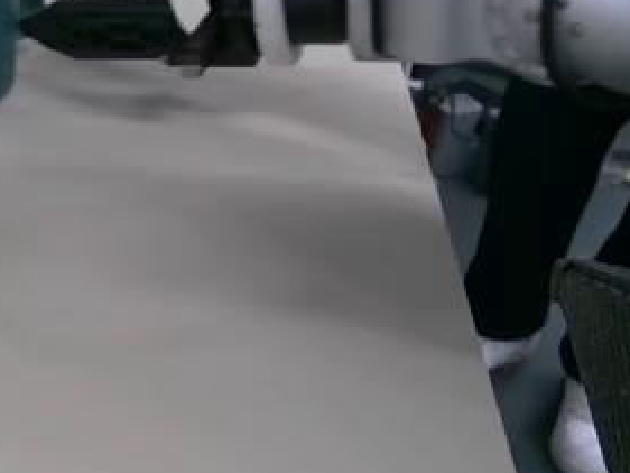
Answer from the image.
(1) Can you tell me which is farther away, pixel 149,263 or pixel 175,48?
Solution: pixel 175,48
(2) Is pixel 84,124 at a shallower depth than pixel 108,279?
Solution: no
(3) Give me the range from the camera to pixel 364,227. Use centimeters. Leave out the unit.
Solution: 35.8
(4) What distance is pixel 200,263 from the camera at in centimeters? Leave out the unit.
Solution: 31.2
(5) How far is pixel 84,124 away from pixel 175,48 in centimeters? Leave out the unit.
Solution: 5.4
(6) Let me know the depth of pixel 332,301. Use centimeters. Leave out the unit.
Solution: 31.2
